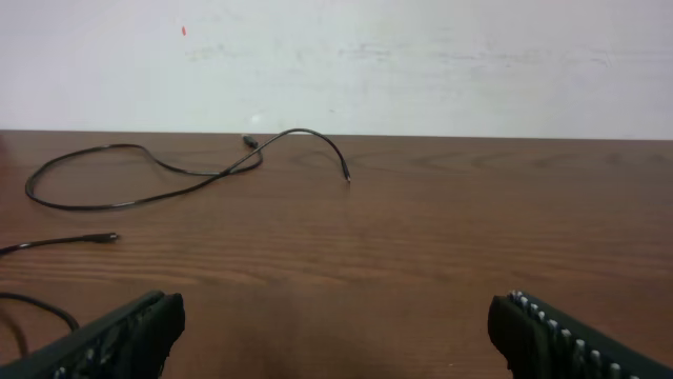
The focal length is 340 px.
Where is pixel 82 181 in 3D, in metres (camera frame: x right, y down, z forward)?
(-0.343, -0.011, 0.451)

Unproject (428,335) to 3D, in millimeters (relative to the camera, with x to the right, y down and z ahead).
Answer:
(72, 117, 274)

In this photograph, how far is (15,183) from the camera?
442 millimetres

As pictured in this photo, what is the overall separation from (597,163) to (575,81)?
0.485 feet

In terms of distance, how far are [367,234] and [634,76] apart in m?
0.57

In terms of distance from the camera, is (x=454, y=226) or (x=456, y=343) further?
(x=454, y=226)

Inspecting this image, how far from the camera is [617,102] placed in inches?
23.82

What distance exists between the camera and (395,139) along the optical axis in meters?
0.61

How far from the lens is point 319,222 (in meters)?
0.40

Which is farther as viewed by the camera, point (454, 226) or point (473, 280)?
point (454, 226)

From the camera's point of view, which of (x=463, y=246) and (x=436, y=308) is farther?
(x=463, y=246)

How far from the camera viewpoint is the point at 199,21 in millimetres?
514

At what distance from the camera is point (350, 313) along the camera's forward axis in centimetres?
28.9

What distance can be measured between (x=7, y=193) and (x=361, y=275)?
1.484 feet

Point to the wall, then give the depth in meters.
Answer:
(421,63), 0.559 meters

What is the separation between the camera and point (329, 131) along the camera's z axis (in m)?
0.61

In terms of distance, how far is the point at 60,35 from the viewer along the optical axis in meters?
0.51

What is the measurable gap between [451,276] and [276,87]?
0.41 m
